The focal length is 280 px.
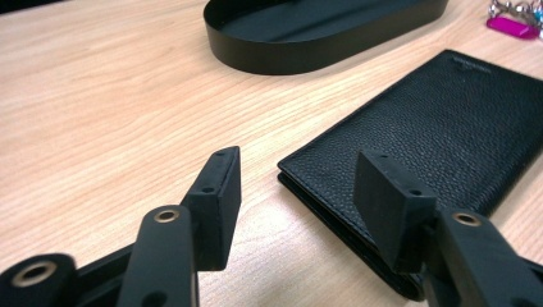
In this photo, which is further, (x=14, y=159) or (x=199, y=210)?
(x=14, y=159)

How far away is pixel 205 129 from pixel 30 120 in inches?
5.72

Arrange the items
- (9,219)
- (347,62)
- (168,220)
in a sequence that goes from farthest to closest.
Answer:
(347,62) → (9,219) → (168,220)

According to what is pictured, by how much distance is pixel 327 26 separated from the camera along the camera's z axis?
0.309 m

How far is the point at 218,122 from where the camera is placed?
0.685 feet

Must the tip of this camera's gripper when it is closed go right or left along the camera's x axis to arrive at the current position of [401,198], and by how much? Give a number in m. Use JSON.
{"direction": "right", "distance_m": 0.024}

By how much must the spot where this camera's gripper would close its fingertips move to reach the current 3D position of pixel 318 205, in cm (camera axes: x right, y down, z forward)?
(1.6, 2.1, 3.9)

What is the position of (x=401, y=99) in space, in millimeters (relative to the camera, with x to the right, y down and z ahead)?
(92, -39, 196)

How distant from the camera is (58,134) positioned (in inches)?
8.13

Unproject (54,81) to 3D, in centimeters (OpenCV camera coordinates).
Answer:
(-20.4, -6.8, 25.8)

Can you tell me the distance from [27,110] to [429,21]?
15.59 inches

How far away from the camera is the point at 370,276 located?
0.429 ft

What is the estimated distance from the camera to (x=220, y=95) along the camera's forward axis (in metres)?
0.232

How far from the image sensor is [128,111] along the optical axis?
222mm

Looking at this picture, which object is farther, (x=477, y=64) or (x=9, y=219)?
(x=477, y=64)

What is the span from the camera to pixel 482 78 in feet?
0.671

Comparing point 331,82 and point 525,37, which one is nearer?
point 331,82

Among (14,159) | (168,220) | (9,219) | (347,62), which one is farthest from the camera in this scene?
(347,62)

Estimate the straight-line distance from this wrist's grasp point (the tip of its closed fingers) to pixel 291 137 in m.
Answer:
0.084

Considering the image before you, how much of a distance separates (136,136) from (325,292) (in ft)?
0.537

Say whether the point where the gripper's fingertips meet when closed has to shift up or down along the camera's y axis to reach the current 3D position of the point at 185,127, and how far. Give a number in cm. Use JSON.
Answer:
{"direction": "up", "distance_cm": 2.7}

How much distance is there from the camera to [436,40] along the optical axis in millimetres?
279

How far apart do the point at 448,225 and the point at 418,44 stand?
0.268 metres

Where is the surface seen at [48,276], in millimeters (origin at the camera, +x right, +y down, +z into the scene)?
(-42, 23, 52)

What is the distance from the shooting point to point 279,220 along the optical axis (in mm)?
152

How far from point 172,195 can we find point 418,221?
13.6cm

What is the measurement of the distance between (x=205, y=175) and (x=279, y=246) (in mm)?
77
